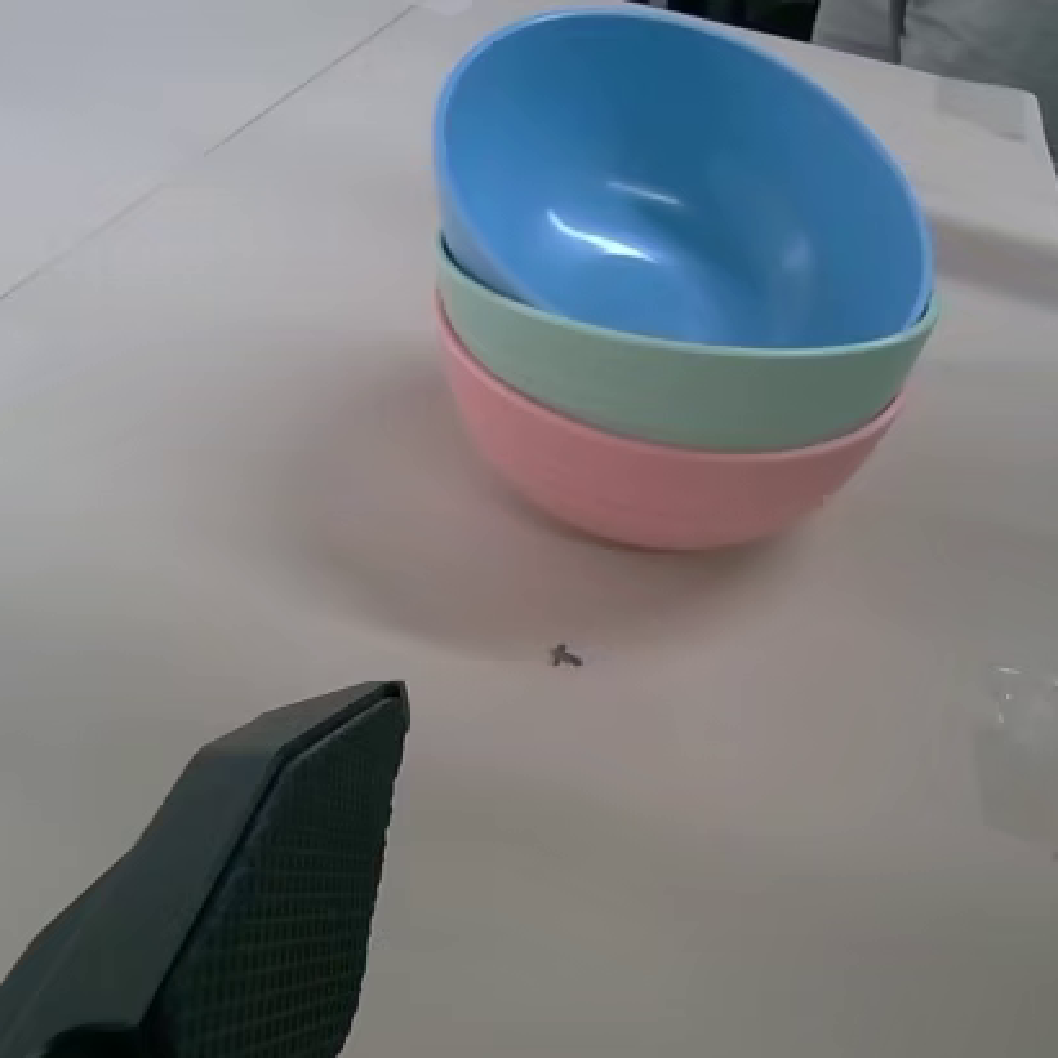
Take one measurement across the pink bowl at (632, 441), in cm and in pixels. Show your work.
Real size ≈ 10.0 cm
Opposite edges: (457, 403), (840, 486)
Apparent size = √((840 - 457)² + (486 - 403)²) = 392 px
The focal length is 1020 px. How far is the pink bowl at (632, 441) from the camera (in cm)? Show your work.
Distance = focal length · real size / apparent size = 1020 · 10.0 / 392 = 26.0 cm
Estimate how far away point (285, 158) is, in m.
0.444
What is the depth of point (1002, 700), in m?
0.282
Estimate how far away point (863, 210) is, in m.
0.296
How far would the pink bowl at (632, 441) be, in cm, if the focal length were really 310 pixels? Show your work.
Distance = focal length · real size / apparent size = 310 · 10.0 / 392 = 7.9 cm
